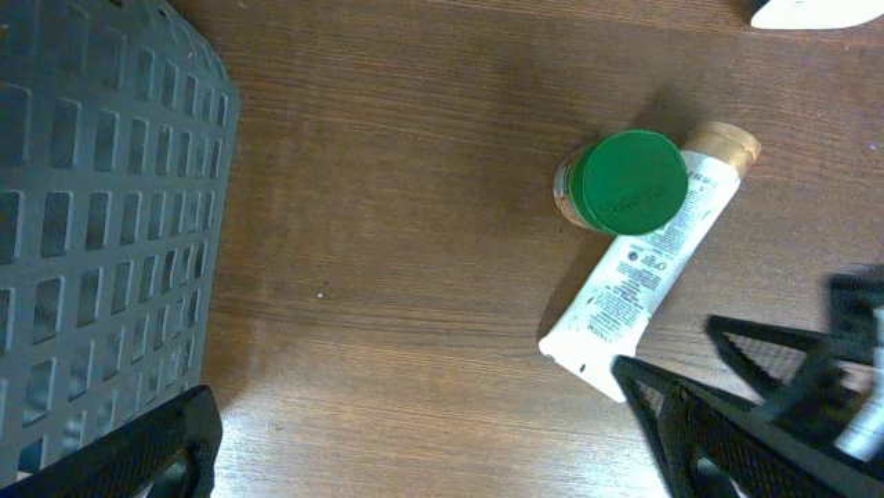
I want to know the distance between the gripper fingertips and the grey basket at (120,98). Use inches.
=> 8.5
I want to know the distance between the gripper fingertips and the green lid. Use inches.
=> 9.0
